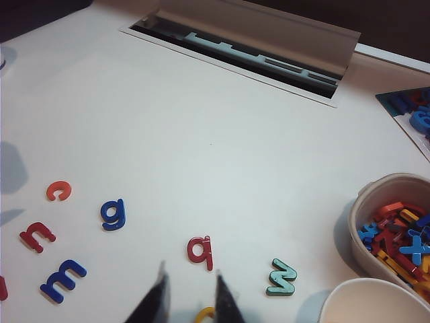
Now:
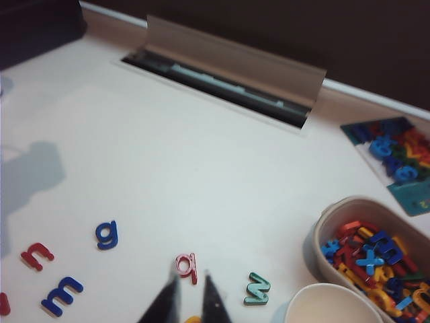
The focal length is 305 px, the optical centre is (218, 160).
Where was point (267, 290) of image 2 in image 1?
[293, 279]
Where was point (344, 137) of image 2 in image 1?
[380, 108]
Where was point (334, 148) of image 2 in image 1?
[369, 120]
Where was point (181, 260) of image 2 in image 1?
[195, 244]
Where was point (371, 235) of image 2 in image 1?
[417, 218]
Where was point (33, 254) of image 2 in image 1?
[33, 234]
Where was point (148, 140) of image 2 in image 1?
[159, 113]
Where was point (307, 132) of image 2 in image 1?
[337, 103]
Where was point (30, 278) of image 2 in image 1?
[30, 261]
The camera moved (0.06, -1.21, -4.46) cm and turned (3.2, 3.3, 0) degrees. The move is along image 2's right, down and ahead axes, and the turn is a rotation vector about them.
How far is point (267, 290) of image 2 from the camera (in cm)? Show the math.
Same point in image 1: (293, 279)
Lens distortion: small
Without the rotation = (293, 279) rotated by (-3.2, -3.3, 0) degrees = (276, 297)
Disparity in x = 276 - 267 = 9 px, too small to triangulate
Depth by eye: about 31.7 cm
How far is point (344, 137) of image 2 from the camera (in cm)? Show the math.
Same point in image 1: (380, 108)
Lens distortion: small
Without the rotation = (380, 108) rotated by (-3.2, -3.3, 0) degrees = (357, 127)
Disparity in x = 357 - 344 = 13 px
Pixels from centre = 357 - 218 = 139 px
Depth = (focal length * move right - pixels from centre * move ahead) / disparity = (305 * 0.06 - 139 * (-4.46)) / 13 = (18.3 - (-619.94)) / 13 = 638.24 / 13 = 49.1 cm
